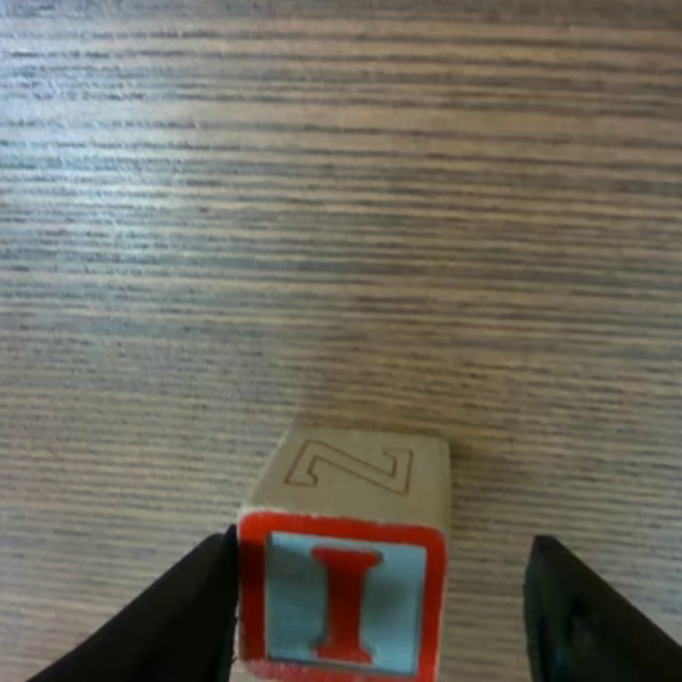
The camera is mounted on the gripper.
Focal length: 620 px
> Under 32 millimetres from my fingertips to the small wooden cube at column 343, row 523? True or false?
True.
